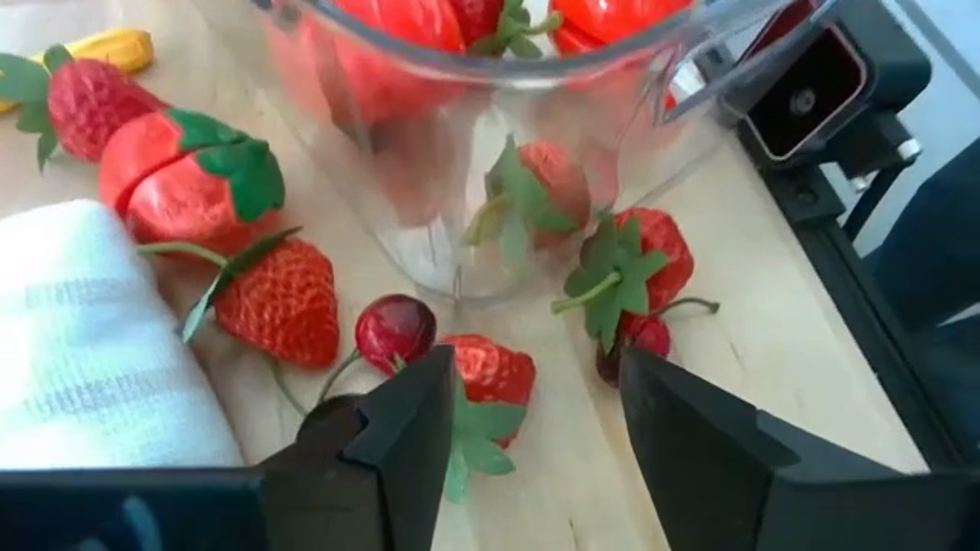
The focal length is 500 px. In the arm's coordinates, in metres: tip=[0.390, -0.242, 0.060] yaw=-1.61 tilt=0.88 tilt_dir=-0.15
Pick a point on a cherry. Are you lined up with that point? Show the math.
Cherry: pixel (395, 320)
Where the gripper would land if it went straight down: (524, 392)
Error right in the picture ≈ -0.034 m
Error up in the picture ≈ 0.021 m
Picture right, in the arm's axes = (cos(yaw), sin(yaw)) = (cos(-1.61), sin(-1.61)) = (-0.039, -0.999)
Picture up, in the arm's axes = (-sin(yaw), cos(yaw)) = (0.999, -0.039)
Move = error right × picture right + error up × picture up = -0.034 × (-0.039, -0.999) + 0.021 × (0.999, -0.039) = (0.022, 0.033) m
New position = tip + move = (0.390, -0.242) + (0.022, 0.033) = (0.412, -0.209) m
Distance to move = √(0.022² + 0.033²) = 0.040 m
Lined up (within 0.02 m)? 0.040 ≥ 0.02, so no
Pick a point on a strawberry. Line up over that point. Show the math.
Strawberry: pixel (80, 101)
Where the gripper would land if it went straight down: (524, 392)
Error right in the picture ≈ -0.134 m
Error up in the picture ≈ 0.082 m
Picture right, in the arm's axes = (cos(yaw), sin(yaw)) = (cos(-1.61), sin(-1.61)) = (-0.039, -0.999)
Picture up, in the arm's axes = (-sin(yaw), cos(yaw)) = (0.999, -0.039)
Move = error right × picture right + error up × picture up = -0.134 × (-0.039, -0.999) + 0.082 × (0.999, -0.039) = (0.087, 0.131) m
New position = tip + move = (0.390, -0.242) + (0.087, 0.131) = (0.477, -0.111) m
Distance to move = √(0.087² + 0.131²) = 0.157 m
Lined up to begin with (within 0.02 m)? 0.157 ≥ 0.02, so no
